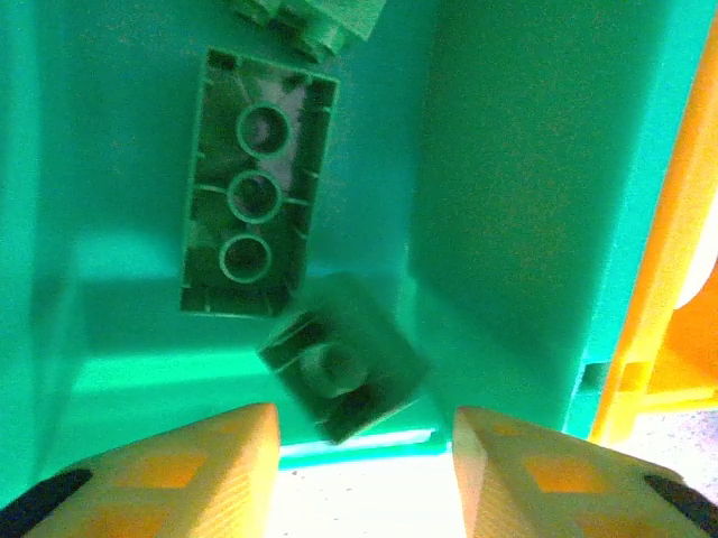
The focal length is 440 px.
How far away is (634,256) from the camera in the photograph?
0.080m

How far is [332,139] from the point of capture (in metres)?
0.129

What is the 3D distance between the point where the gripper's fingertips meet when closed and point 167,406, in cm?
6.2

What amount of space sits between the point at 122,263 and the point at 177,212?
0.068 feet

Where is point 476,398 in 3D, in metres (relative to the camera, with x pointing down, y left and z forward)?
(0.035, -0.032, 0.118)

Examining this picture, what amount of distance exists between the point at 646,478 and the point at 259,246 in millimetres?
94

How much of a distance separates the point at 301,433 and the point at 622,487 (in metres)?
0.083

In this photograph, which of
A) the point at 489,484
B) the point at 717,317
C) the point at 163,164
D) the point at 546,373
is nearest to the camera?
the point at 489,484

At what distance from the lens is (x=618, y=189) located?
0.249 feet

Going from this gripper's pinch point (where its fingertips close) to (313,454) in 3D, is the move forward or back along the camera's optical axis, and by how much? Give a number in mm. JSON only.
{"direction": "forward", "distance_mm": 30}

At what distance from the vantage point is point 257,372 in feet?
0.457

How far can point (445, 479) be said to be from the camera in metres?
0.196

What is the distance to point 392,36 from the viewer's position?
12.5cm

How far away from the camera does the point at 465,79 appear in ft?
0.387

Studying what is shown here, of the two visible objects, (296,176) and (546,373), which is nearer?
(546,373)

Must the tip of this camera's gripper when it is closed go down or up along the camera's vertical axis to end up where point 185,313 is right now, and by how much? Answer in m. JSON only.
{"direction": "up", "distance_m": 0.023}

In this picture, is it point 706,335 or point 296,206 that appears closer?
point 296,206

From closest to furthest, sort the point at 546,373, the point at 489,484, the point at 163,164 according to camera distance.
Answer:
the point at 489,484
the point at 546,373
the point at 163,164

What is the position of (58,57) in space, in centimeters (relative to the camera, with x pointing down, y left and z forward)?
(-4.8, 6.9, 9.9)

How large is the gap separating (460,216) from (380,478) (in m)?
0.121

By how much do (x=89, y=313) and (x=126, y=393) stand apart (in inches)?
0.98

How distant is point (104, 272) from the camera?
11.9cm

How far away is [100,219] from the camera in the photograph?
11.4cm

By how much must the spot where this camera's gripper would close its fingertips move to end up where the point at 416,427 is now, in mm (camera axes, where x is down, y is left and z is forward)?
(13, -16, 36)

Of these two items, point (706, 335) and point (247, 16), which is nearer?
point (247, 16)

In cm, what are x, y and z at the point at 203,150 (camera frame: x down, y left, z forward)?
(-3.0, 4.0, 11.1)

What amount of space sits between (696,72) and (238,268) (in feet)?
0.338
